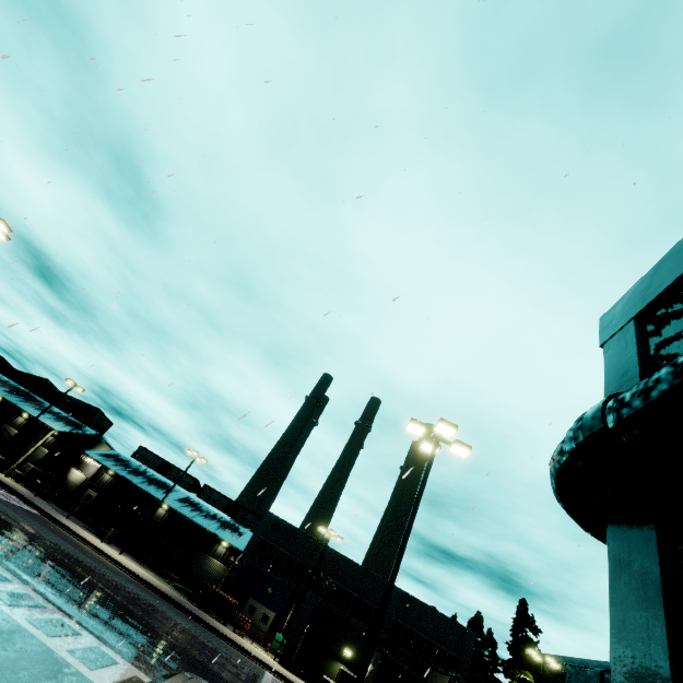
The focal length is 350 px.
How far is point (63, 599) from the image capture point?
12.0 meters

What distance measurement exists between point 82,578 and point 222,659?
27.2 feet

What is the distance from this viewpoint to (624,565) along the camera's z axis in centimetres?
487

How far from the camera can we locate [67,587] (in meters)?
13.6

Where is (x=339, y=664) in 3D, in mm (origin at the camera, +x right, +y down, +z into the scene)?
(-174, 25260, 27485)

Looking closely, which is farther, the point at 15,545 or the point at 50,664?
the point at 15,545

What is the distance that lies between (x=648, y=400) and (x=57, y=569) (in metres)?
21.3

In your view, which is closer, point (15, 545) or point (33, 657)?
point (33, 657)

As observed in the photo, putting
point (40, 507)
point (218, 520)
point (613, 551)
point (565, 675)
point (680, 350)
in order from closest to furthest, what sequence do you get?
point (613, 551), point (680, 350), point (40, 507), point (218, 520), point (565, 675)

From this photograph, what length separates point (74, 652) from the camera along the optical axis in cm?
881

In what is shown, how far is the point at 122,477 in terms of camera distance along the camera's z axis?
42.2m

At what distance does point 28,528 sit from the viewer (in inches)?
768

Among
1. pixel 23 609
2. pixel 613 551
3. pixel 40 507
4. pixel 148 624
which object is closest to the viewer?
pixel 613 551

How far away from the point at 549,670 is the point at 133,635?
6257cm

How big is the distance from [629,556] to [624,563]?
130 mm

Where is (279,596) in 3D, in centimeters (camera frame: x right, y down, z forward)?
(-638, 2607, 3598)

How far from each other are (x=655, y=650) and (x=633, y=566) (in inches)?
37.7

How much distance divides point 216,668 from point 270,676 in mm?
8678

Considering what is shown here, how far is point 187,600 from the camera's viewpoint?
29069 mm

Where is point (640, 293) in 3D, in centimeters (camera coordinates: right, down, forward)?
(629, -101, 734)

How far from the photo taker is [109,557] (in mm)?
26145

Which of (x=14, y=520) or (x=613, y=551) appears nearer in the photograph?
(x=613, y=551)

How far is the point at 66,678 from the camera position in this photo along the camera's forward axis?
748cm
